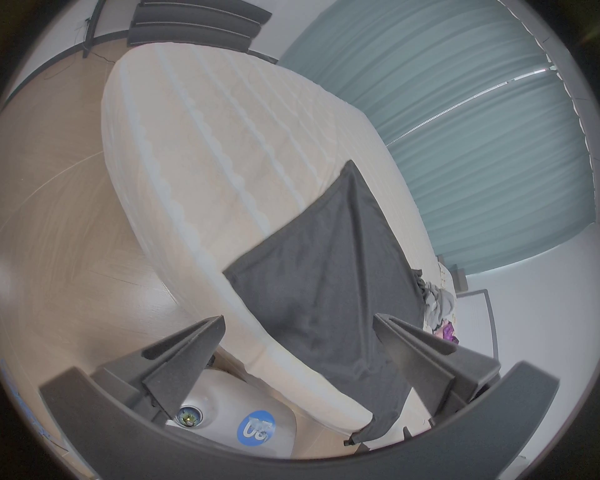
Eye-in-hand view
Q: Estimate how far from the lens the spot at pixel (170, 128) is. No need to be exact. Reply in plain English.
A: The camera is 134mm from the spot at pixel (170, 128).
Q: The spot at pixel (350, 215) is less than 200mm from camera, true? (Y/N)
A: N
Q: depth from camera for the spot at pixel (233, 156)
No need to be exact. Reply in plain English.
A: 180mm.
Q: How much extra distance from the camera does the spot at pixel (431, 252) have compared with the spot at pixel (249, 113)? No need to be exact. Reply in plain English.
A: Something like 864mm.
Q: What's the depth to the spot at pixel (314, 118)? No need to be exact. Reply in plain English.
A: Close to 365mm.
Q: What's the range from the camera to the spot at pixel (347, 279)? No need to be exact. Reply in plain English.
A: I'd say 244mm.
Q: Distance between the spot at pixel (233, 156) and the spot at pixel (350, 215) please
No need to be exact. Reply in plain English.
A: It's about 227mm.
